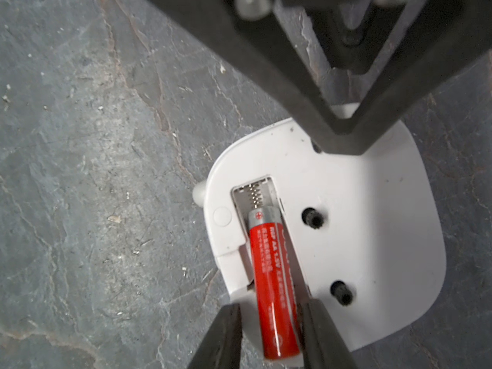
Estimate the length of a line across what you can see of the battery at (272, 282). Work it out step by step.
True span ≈ 1.4 cm
Opposite edges: (255, 284), (291, 280)
Span in the image = √((291 − 255)² + (284 − 280)²) = 36 px
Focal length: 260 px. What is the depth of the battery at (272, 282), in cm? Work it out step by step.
Distance from the camera = focal length × true span / span in the image = 260 × 1.4 / 36 = 10.1 cm
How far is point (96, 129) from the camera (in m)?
0.129
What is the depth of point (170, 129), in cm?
13.2
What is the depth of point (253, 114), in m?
0.135
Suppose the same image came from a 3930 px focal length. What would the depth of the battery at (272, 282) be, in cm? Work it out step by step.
Distance from the camera = focal length × true span / span in the image = 3930 × 1.4 / 36 = 152.8 cm
